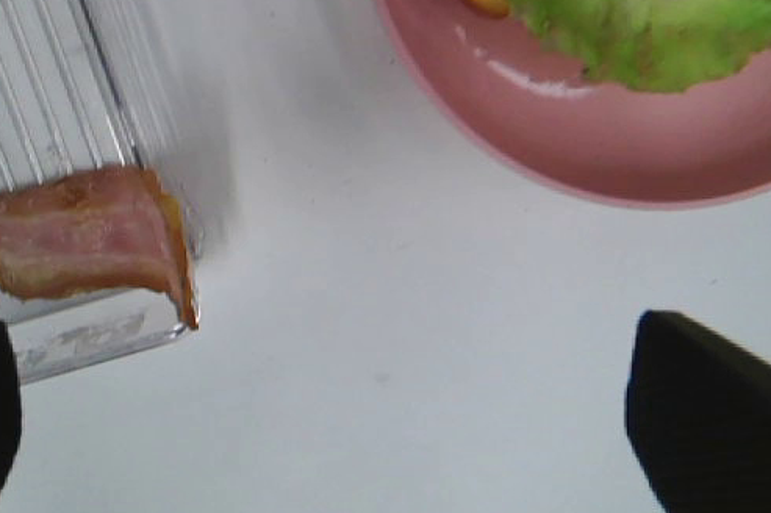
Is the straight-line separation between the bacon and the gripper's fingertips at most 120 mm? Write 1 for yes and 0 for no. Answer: 0
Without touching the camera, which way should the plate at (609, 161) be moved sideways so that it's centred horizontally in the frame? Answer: left
